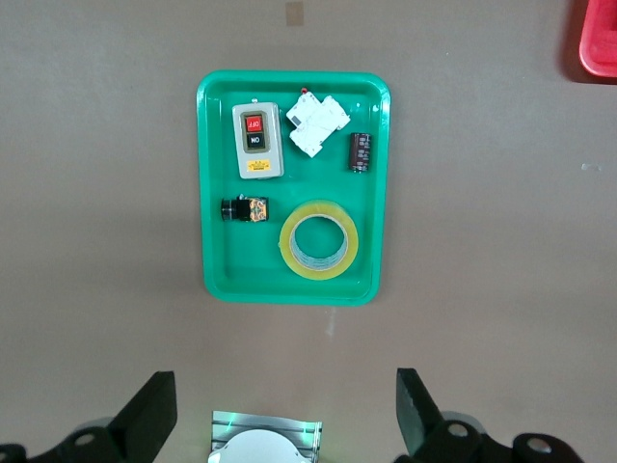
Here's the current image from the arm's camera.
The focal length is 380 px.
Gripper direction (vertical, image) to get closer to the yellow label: up.
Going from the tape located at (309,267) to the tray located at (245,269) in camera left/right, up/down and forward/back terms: 102 millimetres to the left, 8 millimetres down and 52 millimetres forward.
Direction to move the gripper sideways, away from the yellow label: right.
